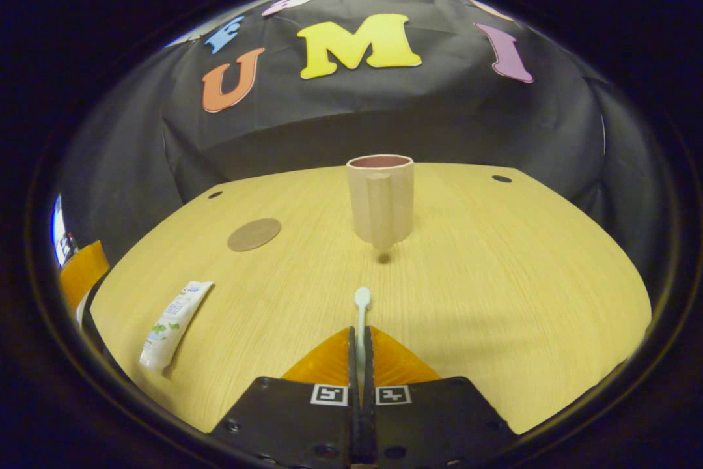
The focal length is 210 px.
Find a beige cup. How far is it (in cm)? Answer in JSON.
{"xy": [379, 173], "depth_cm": 18.8}
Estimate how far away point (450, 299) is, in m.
0.176
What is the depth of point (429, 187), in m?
0.407
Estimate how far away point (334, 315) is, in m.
0.174
